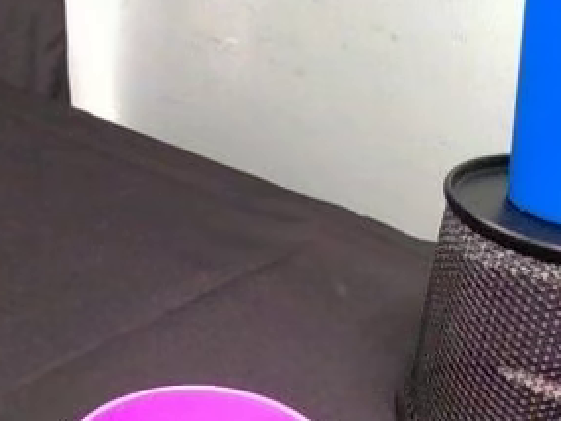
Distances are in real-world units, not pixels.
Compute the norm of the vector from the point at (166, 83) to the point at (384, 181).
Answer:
around 0.323 metres
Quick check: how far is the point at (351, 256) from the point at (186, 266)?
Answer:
around 0.091 metres
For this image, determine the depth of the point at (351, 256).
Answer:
around 0.435 metres
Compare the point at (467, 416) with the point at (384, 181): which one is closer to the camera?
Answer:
the point at (467, 416)
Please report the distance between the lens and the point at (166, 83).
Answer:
around 0.985 metres
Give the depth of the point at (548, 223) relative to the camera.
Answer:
around 0.265 metres
